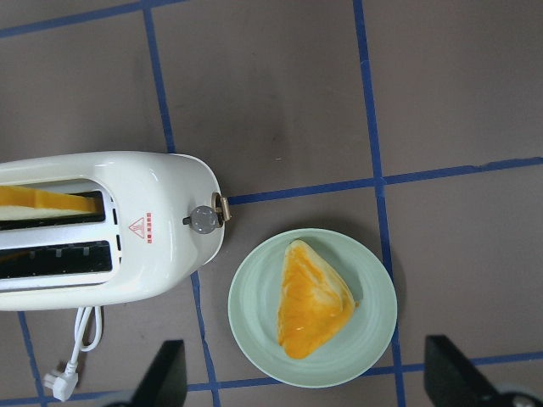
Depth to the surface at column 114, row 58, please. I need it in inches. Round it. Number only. 18
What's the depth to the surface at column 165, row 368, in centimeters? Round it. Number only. 12
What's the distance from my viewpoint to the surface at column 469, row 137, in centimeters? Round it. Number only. 45
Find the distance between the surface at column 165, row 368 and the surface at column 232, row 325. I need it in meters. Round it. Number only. 0.37
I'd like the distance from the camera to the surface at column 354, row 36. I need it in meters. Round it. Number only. 0.45
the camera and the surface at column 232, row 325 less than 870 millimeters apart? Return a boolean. true
